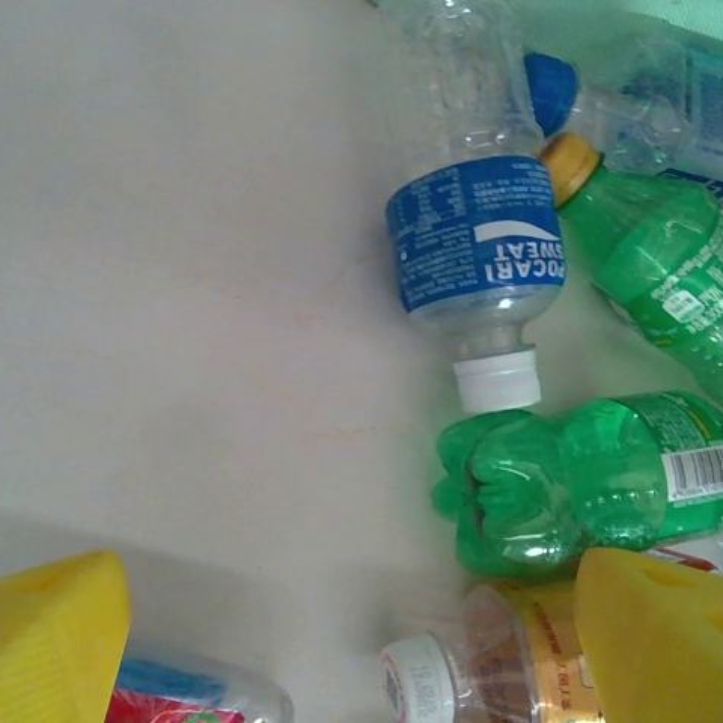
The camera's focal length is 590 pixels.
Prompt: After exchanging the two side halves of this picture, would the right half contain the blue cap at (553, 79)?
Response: No.

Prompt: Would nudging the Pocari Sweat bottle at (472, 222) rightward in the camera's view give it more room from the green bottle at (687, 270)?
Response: No.

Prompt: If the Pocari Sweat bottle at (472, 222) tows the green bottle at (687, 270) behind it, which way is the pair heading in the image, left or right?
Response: Left.

